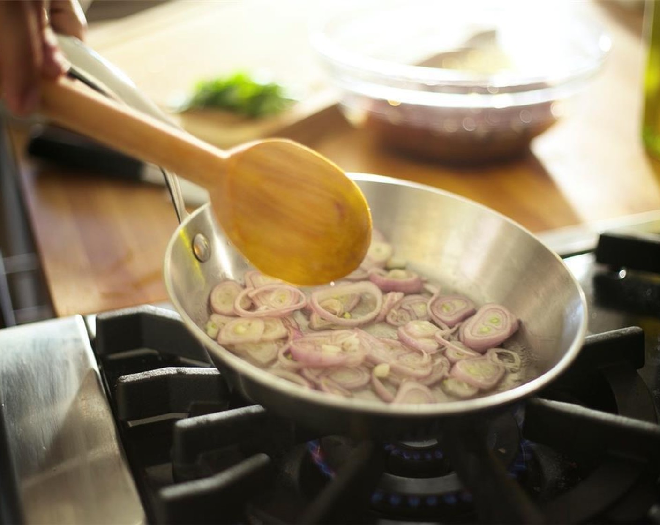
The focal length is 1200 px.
Checking: how far is the gas burner at (424, 471) from my camera right now? Round it.
0.61 metres
how far between the gas burner at (424, 471) and pixel (491, 234)
Round it.
0.17 metres
What's the depth to the wooden spoon? Round it.
0.64 metres
How far off is the purple shallot slice at (488, 327) from the chopped parsley at (240, 95)? Round it.
0.34 metres
How far is pixel (52, 101) from me, looking through this camera? Round it.
0.60 metres
Not the pixel distance, the real one: how far is pixel (408, 152) from the wooden spoon at (240, 186)? Round it.
0.31 metres
